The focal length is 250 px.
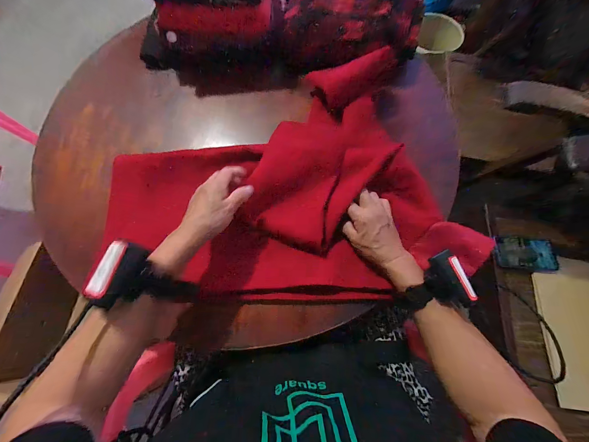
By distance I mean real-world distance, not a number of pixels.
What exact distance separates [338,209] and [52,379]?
0.379 meters

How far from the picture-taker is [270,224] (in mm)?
408

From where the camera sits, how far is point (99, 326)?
10.22 inches

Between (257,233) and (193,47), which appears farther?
(193,47)

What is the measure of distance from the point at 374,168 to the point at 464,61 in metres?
0.831

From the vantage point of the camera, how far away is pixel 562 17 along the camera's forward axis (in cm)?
64.5

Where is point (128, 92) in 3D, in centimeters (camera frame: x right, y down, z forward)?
(-35.1, -27.1, 52.8)

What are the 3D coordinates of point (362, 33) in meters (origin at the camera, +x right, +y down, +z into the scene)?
(0.130, -0.356, 0.477)

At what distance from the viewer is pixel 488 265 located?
62.5 cm

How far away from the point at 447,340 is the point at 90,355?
0.392 meters

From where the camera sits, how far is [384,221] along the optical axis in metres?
0.374

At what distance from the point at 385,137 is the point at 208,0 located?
0.413m

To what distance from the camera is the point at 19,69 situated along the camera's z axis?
147.6 centimetres

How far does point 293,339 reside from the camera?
37.6 cm

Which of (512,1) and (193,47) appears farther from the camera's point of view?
(512,1)

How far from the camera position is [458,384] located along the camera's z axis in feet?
0.964

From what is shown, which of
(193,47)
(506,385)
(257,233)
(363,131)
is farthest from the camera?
(193,47)

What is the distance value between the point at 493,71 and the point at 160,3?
95.0 cm

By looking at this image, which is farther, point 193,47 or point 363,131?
point 193,47

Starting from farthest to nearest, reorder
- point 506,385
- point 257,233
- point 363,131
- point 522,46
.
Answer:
point 522,46 > point 363,131 > point 257,233 > point 506,385

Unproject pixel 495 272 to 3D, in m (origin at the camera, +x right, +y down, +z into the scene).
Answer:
(0.486, 0.125, 0.606)

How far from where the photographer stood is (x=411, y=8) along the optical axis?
491 mm

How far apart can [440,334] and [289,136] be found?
372 millimetres
